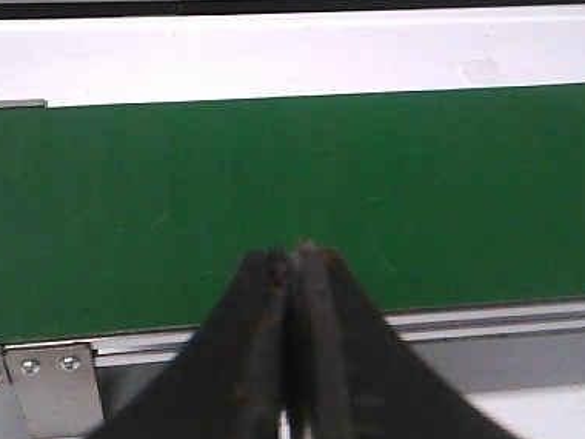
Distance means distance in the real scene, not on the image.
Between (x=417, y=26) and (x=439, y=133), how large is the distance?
0.225 metres

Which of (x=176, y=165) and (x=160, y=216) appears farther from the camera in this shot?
(x=176, y=165)

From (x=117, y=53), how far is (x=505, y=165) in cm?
30.7

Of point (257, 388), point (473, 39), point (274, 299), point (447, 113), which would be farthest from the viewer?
point (473, 39)

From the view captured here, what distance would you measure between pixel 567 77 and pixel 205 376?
0.548 meters

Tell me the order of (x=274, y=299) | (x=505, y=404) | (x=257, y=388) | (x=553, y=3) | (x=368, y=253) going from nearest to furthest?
(x=257, y=388) → (x=274, y=299) → (x=368, y=253) → (x=505, y=404) → (x=553, y=3)

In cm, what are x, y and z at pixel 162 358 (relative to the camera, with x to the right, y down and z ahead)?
(-5.4, 5.7, 32.6)

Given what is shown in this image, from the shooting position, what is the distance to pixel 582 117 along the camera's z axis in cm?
42.3

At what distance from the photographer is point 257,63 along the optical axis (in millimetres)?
557

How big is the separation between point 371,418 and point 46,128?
1.177 ft

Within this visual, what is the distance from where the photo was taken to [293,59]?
0.565 metres

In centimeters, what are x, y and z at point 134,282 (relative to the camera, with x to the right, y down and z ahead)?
(-6.8, 2.7, 33.2)

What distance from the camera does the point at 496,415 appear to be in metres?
0.377

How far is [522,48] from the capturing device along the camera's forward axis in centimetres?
59.1

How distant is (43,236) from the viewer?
0.347 m

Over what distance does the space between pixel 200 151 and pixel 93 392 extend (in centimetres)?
12.7

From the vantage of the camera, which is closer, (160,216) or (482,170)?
(160,216)

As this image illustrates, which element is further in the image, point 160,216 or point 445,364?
point 445,364

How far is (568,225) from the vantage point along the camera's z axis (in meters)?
0.366

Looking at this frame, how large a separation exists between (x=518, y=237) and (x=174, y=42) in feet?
1.055

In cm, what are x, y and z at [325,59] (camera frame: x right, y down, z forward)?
(2.5, -12.2, 56.7)

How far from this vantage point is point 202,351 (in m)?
0.085

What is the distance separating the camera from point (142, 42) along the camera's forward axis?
56.6 cm
